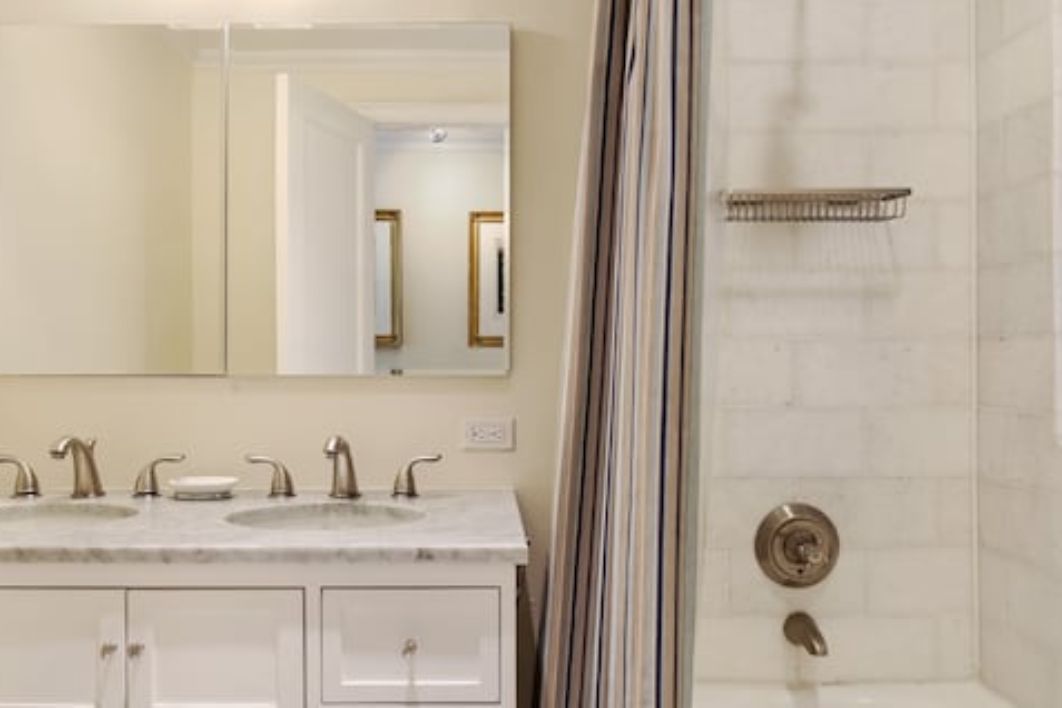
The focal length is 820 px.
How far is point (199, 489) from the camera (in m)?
1.949
